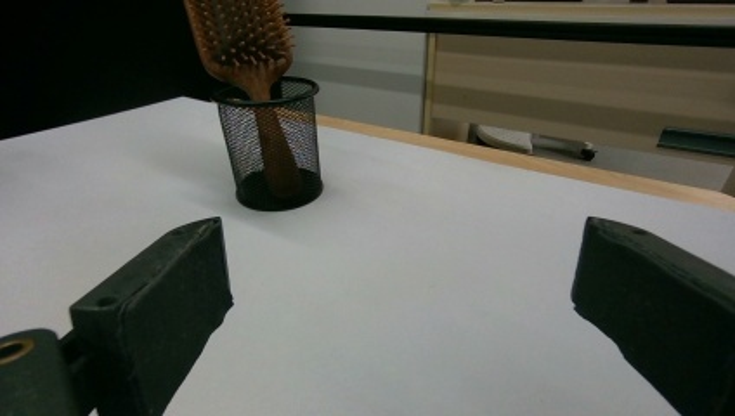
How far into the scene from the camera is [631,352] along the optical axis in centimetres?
7.7

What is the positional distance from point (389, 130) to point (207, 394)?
459mm

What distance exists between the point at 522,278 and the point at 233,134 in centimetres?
24.5

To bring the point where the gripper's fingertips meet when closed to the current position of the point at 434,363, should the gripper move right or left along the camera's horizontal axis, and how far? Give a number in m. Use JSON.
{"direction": "right", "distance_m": 0.027}

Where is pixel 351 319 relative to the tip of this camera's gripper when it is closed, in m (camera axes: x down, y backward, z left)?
(0.060, -0.112, 0.018)

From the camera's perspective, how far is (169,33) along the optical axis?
3.407 feet

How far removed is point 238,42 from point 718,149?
55.54 inches

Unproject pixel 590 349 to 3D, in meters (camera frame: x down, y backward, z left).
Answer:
(0.077, -0.204, -0.122)

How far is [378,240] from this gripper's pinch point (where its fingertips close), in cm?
18.5

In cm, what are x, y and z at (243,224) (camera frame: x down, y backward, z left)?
(1.4, -31.8, 10.4)

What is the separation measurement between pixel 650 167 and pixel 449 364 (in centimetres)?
213.6

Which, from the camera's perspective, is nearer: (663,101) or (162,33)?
(162,33)

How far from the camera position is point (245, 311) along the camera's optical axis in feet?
0.760

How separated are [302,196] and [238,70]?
0.122 m

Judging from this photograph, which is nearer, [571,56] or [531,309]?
[531,309]

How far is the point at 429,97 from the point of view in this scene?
1.548m

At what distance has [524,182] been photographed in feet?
1.239

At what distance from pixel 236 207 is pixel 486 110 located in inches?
51.38

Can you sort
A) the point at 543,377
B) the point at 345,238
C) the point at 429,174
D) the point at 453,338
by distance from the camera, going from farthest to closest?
the point at 429,174
the point at 345,238
the point at 453,338
the point at 543,377

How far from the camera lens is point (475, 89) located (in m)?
1.435

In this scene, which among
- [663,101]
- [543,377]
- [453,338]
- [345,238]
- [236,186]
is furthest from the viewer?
[663,101]

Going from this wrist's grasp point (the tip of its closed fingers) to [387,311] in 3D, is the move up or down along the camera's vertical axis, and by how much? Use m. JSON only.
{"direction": "down", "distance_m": 0.057}

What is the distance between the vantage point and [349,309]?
0.761 ft

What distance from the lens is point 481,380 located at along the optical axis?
0.189 metres

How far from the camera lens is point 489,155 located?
49.2 cm

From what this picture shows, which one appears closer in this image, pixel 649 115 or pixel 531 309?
pixel 531 309

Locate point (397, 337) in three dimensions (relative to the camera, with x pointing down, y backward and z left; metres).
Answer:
(0.073, -0.213, -0.018)
